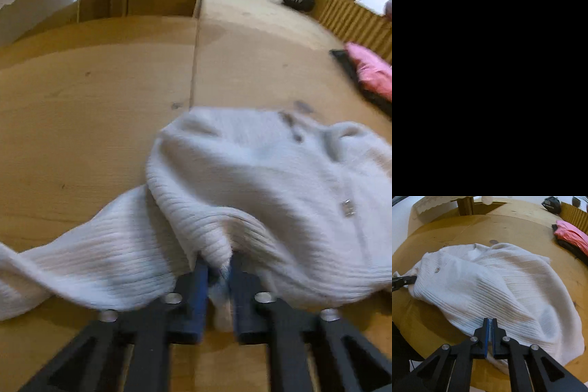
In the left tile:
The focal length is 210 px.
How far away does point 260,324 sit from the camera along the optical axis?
0.210 ft

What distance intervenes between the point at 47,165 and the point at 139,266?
141mm

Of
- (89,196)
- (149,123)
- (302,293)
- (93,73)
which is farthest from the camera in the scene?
(93,73)

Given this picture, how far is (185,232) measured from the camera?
0.389ft

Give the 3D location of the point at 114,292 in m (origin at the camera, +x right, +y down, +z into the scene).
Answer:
(-0.053, 0.060, 0.116)

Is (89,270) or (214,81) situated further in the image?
(214,81)

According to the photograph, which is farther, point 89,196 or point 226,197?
point 89,196

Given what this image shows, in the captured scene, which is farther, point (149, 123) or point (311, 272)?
point (149, 123)

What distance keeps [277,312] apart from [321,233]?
0.072m

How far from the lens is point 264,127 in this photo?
0.196 meters

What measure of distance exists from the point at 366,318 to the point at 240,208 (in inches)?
7.23

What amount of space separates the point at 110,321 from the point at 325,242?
0.409 feet

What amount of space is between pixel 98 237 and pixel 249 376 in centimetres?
14.8

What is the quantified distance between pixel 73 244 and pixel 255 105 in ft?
0.788

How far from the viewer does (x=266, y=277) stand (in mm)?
113

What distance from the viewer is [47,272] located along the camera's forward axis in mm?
106

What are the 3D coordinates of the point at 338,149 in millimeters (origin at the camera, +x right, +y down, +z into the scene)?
(149, -51, 180)

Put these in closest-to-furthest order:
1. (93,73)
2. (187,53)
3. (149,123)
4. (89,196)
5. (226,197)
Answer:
(226,197) < (89,196) < (149,123) < (93,73) < (187,53)

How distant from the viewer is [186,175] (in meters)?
0.148

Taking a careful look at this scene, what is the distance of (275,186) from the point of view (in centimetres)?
12.7

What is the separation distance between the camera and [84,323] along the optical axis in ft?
0.385

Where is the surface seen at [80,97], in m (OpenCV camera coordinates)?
(-0.148, -0.123, 0.213)

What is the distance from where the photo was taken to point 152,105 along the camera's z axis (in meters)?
0.215
